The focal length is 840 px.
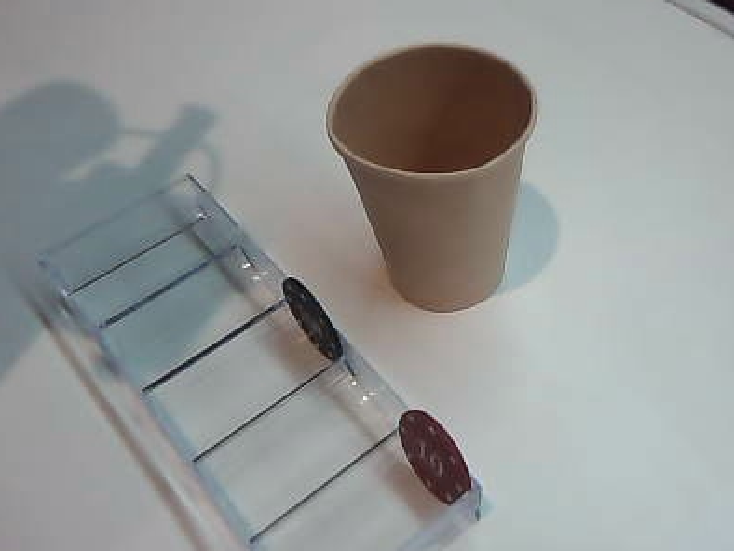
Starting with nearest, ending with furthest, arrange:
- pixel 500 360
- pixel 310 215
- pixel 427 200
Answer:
pixel 427 200 → pixel 500 360 → pixel 310 215

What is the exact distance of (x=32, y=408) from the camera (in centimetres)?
36.3

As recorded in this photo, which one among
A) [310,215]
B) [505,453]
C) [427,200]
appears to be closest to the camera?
[427,200]

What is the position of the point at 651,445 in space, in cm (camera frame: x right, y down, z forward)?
(10.9, 6.5, 31.5)

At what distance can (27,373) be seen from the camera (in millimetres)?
375

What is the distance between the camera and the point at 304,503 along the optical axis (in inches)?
12.59

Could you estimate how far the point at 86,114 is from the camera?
0.475m

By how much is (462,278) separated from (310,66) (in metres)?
0.192

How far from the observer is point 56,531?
1.077 feet

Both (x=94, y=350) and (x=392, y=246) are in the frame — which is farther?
(x=94, y=350)

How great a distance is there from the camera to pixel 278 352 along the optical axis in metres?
0.364

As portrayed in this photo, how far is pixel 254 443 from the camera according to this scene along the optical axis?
0.339m

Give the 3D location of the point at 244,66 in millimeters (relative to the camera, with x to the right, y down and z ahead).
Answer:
(-67, -117, 486)

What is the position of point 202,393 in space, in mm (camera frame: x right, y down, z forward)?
(-67, 49, 356)

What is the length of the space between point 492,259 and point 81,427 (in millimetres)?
180

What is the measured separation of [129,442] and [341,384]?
0.283 feet

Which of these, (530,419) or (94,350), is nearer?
(530,419)

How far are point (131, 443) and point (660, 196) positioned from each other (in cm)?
25.8

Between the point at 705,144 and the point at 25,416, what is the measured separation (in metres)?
0.333

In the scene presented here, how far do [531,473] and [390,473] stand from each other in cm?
5.4

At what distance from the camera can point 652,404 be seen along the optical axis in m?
0.326

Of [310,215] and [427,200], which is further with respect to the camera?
[310,215]

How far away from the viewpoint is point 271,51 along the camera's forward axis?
0.492m
